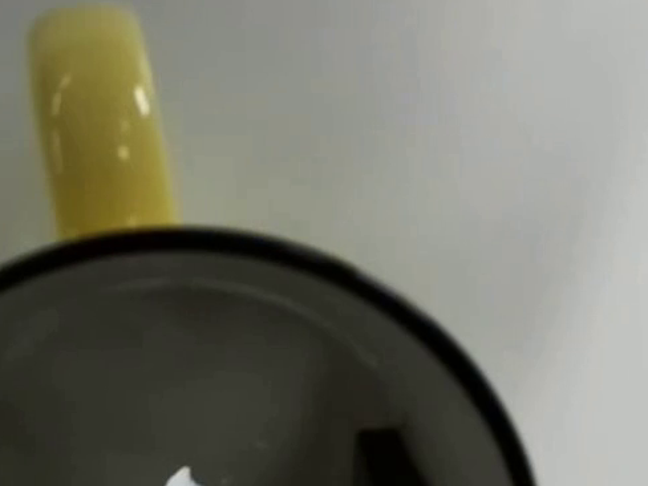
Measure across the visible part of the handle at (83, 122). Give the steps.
Real size ≈ 2.2 cm
Endpoints: (38, 130), (157, 109)
Size in pixels = √((157 - 38)² + (130 - 109)²) = 121 px
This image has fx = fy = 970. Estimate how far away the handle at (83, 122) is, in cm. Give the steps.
Depth = focal length · real size / size in pixels = 970 · 2.2 / 121 = 17.6 cm
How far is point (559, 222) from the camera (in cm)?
20.2
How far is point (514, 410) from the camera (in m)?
0.210
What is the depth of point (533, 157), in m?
0.199
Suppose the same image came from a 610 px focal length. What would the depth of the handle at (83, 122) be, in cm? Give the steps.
Depth = focal length · real size / size in pixels = 610 · 2.2 / 121 = 11.1 cm
